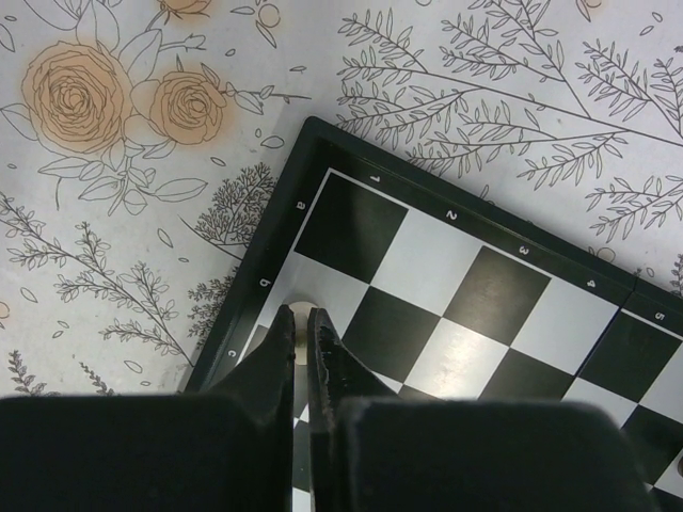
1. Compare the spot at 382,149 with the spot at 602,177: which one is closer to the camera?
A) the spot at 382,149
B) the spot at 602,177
A
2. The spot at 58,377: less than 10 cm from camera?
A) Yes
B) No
B
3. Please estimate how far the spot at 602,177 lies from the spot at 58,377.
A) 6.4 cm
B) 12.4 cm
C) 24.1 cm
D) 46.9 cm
C
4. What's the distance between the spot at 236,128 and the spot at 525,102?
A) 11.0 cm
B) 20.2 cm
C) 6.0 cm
A
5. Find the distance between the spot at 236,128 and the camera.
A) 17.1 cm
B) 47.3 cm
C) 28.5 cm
A
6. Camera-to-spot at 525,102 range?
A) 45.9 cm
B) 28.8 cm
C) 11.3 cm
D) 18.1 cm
D
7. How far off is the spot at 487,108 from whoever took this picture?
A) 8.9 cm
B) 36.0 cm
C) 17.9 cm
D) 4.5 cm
C
